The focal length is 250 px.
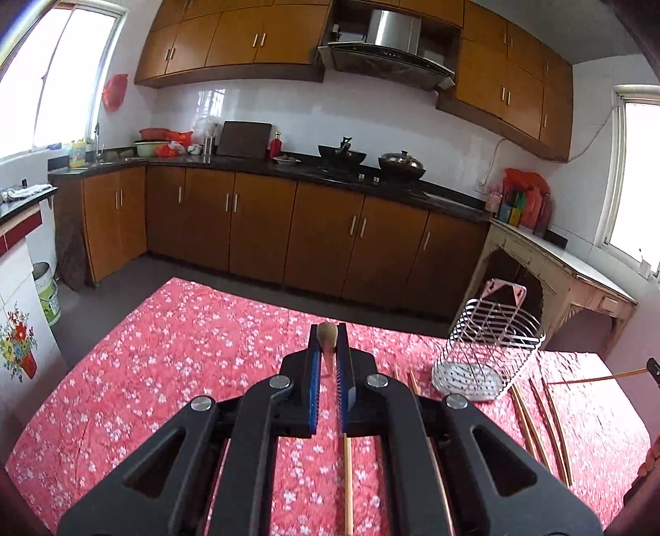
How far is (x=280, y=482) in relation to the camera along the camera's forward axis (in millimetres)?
172

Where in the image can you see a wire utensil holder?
(491, 342)

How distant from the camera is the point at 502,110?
1143 millimetres

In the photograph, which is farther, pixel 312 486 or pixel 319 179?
pixel 319 179

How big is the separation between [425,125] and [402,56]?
632 mm

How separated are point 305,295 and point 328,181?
0.72 metres

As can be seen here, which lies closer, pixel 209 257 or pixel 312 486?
pixel 312 486

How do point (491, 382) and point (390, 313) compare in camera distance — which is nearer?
point (491, 382)

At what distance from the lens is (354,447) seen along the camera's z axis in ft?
0.73

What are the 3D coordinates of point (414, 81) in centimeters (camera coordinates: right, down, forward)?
(59.0, -129.5, 133.9)

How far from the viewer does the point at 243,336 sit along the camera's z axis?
1.139 ft

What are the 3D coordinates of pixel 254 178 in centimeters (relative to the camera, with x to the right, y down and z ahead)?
(-41.8, -50.0, 132.3)

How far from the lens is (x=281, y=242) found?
146.6 centimetres

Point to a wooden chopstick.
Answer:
(329, 346)

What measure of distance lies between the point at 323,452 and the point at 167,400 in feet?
0.59

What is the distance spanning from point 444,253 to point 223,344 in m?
1.37

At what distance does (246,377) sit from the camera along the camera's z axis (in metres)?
0.28

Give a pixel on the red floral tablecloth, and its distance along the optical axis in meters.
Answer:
(186, 351), 0.290 meters

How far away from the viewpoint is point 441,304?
5.069ft

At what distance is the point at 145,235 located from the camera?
1537mm
